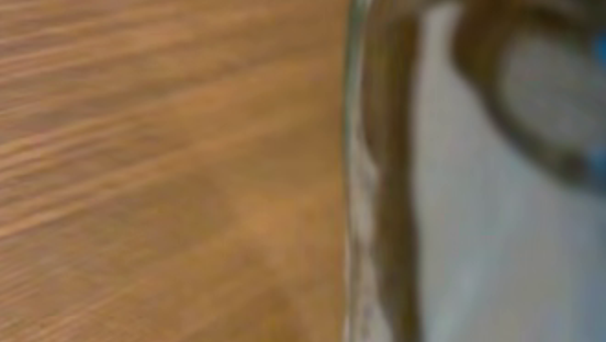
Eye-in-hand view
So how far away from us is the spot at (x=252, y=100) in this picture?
~0.226m
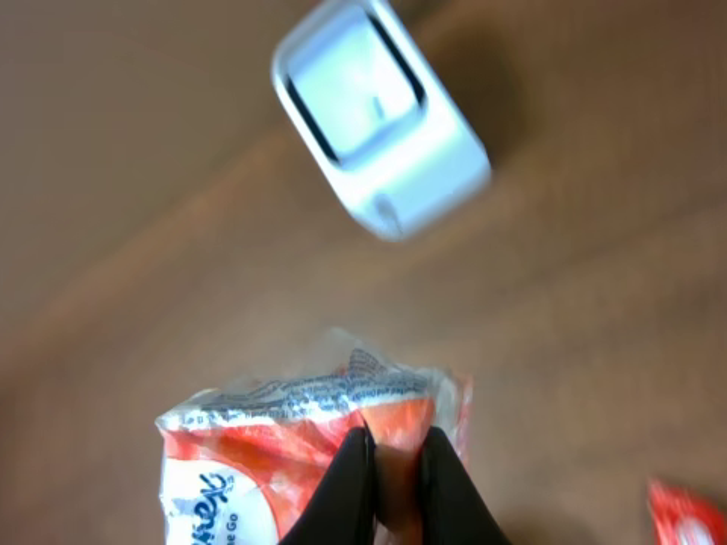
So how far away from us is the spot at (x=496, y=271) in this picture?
~0.308m
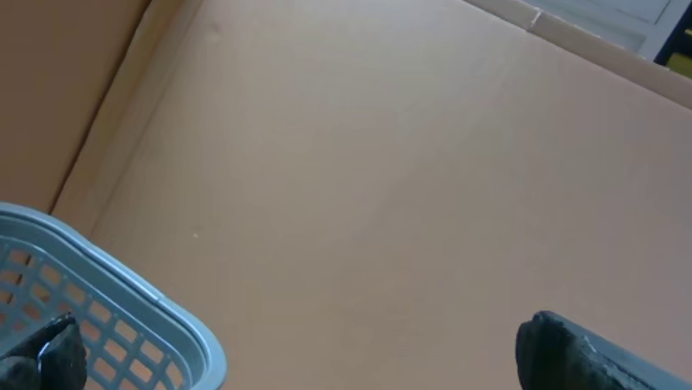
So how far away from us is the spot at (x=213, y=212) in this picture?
~0.759m
